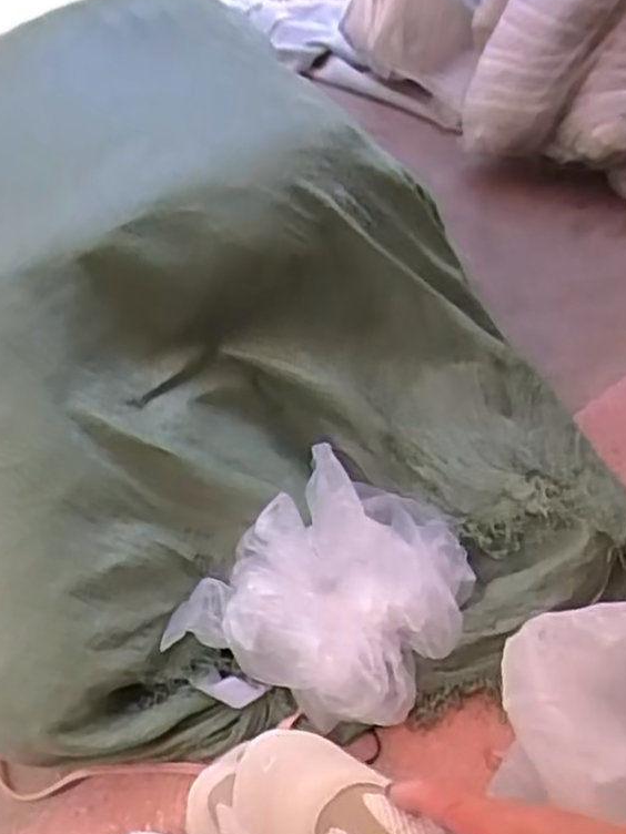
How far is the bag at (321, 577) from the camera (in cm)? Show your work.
Endpoints: (389, 492), (236, 708)
True size ≈ 22.5 cm
Size in pixels = √((389 − 236)² + (708 − 492)²) = 265 px
Focal length ≈ 810 px
Depth = focal length × true size ÷ size in pixels = 810 × 22.5 ÷ 265 = 68.8 cm
